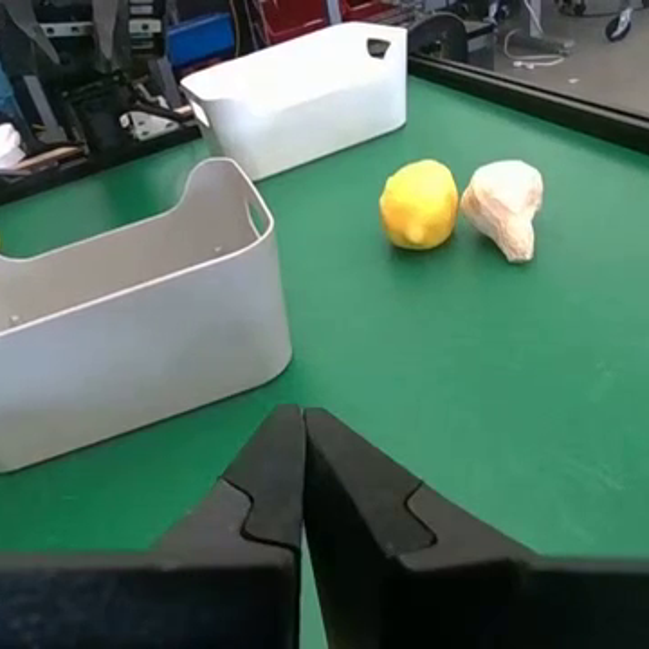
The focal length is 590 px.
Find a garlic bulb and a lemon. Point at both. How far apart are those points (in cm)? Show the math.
Garlic bulb: at (503, 191), depth ≈ 33.4 cm
Lemon: at (419, 197), depth ≈ 34.8 cm
Offset across the image ≈ 4.5 cm
Depth offset = 34.8 - 33.4 = 1.4 cm
Straight-line distance = √(offset across the image² + depth offset²) = √(4.5² + 1.4²) = 4.7 cm
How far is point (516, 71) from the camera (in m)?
3.123
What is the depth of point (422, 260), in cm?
36.5
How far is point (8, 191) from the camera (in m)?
0.677
